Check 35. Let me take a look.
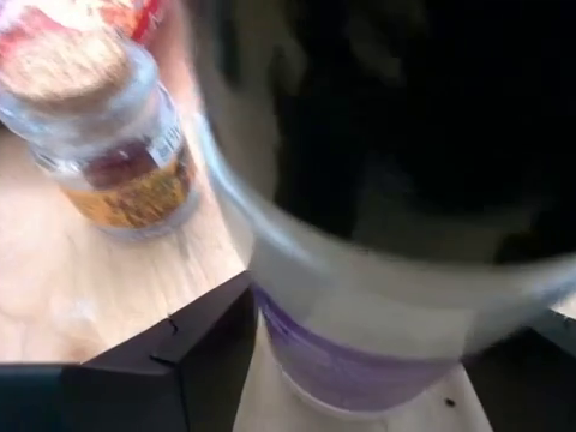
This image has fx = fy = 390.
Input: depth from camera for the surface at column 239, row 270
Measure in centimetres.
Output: around 13.5 centimeters
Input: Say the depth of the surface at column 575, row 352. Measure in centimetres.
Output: around 5.8 centimeters
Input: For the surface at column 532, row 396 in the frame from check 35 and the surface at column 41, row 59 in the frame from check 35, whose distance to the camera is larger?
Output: the surface at column 41, row 59 in the frame from check 35
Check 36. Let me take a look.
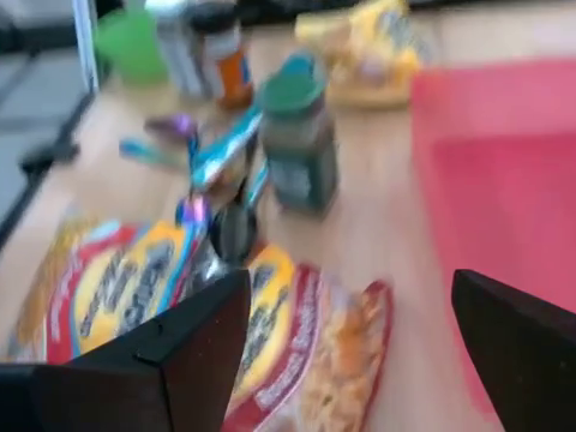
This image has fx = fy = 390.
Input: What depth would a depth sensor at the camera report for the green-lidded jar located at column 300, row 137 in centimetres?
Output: around 25.3 centimeters
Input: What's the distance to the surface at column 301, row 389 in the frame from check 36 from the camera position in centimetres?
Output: around 19.9 centimeters
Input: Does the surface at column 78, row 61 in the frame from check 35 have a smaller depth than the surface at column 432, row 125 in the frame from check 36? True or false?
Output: true
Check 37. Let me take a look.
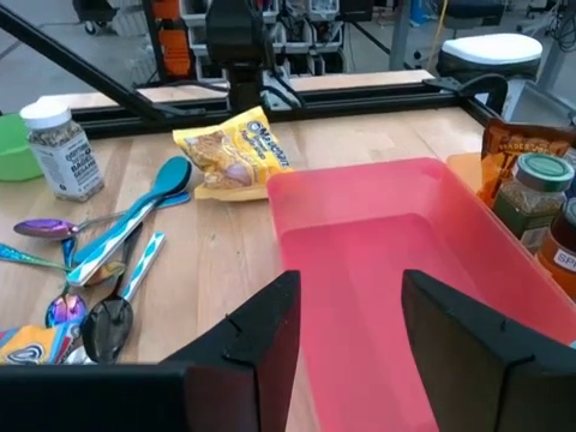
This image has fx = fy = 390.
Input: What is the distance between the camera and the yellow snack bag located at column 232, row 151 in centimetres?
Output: around 45.4 centimeters
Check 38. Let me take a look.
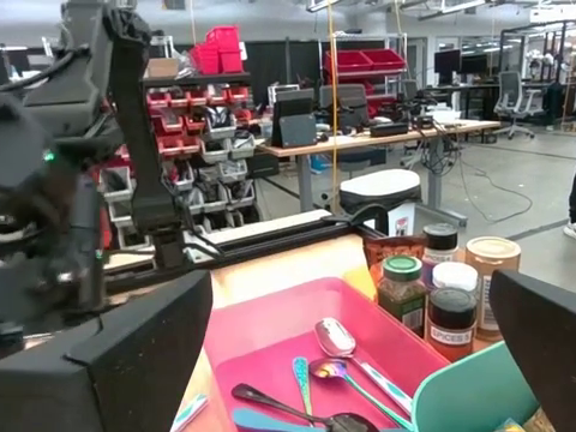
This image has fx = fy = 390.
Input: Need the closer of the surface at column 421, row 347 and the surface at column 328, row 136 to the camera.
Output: the surface at column 421, row 347
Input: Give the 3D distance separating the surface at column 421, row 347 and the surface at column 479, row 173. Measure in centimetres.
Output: around 451.8 centimeters
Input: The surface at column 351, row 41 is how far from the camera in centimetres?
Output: around 530.6 centimeters
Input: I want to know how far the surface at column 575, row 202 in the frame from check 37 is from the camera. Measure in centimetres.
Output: around 27.5 centimeters
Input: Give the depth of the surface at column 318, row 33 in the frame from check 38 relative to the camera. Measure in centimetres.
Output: around 520.7 centimeters
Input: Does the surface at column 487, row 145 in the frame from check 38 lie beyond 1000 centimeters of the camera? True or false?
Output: false
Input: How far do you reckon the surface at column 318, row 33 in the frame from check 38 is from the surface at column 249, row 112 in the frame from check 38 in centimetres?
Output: around 344.6 centimeters
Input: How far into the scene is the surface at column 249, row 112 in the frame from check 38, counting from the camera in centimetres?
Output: around 235.9 centimeters
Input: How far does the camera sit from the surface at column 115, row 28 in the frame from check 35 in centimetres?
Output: around 16.1 centimeters
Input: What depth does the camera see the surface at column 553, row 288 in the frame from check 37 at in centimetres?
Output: around 26.3 centimeters
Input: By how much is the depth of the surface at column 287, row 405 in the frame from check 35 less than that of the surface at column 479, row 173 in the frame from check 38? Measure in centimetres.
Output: 421.9 centimeters
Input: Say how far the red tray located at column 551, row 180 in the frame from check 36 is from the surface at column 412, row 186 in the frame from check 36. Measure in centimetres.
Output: around 11.0 centimeters
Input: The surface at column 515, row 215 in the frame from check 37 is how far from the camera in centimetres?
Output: around 32.6 centimeters
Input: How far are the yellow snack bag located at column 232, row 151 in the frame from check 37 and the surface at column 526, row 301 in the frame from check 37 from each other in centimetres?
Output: around 33.0 centimeters
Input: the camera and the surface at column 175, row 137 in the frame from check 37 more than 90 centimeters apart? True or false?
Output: false
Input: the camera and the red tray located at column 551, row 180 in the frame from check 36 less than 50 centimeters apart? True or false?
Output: true
